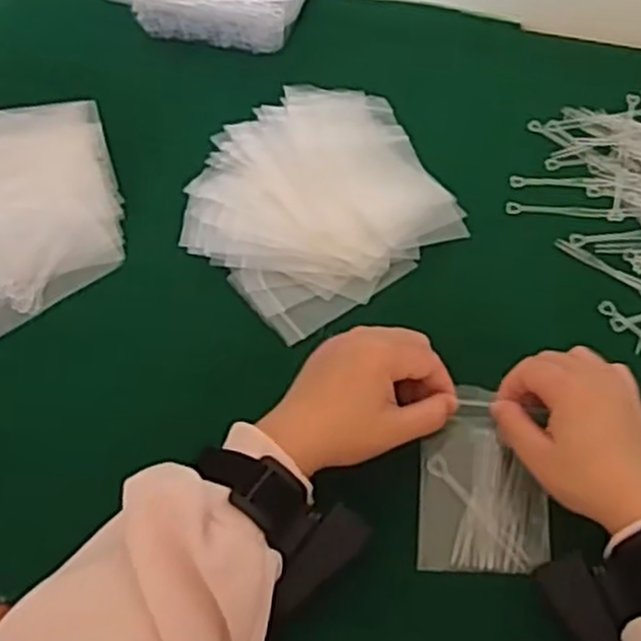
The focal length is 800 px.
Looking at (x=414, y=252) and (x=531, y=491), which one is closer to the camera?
(x=531, y=491)

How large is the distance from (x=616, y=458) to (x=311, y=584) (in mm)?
188

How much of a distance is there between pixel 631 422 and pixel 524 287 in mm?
161

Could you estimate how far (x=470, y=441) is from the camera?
0.496 metres

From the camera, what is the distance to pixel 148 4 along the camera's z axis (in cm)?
74.3

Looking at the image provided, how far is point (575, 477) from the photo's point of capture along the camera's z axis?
1.446ft

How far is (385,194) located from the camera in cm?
63.1

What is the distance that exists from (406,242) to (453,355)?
0.357ft

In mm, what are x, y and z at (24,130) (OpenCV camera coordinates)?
(-228, -147, 663)

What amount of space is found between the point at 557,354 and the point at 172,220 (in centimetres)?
31.3

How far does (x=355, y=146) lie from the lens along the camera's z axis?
650 millimetres

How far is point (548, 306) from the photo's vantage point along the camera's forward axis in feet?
1.879

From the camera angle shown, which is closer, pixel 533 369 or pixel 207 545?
pixel 207 545

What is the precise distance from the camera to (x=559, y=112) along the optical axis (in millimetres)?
692

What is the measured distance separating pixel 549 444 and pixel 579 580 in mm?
77

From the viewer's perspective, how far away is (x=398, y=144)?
2.190ft

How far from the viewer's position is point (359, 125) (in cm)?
66.3

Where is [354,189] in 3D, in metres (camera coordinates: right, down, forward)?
(0.027, -0.100, 0.624)

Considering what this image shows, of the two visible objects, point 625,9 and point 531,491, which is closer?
point 531,491

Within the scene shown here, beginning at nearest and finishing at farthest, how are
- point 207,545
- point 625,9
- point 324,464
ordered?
point 207,545, point 324,464, point 625,9

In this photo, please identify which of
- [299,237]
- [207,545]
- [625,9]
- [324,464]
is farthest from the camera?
[625,9]

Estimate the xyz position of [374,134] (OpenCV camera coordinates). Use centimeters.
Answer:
(4.5, -15.1, 66.6)

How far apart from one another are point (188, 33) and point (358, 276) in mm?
316
